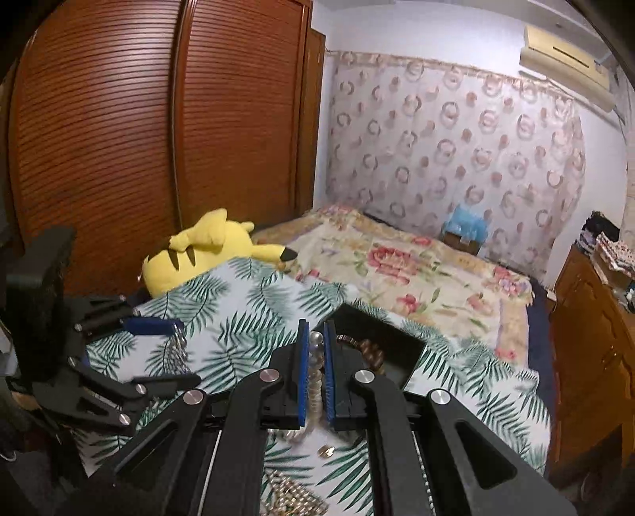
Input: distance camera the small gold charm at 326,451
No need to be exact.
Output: 0.21 metres
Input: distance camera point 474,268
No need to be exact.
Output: 1.09 metres
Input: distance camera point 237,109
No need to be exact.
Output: 0.88 metres
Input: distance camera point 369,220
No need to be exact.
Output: 1.47 metres
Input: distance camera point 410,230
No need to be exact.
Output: 2.05 metres
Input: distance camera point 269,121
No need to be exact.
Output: 1.06 metres
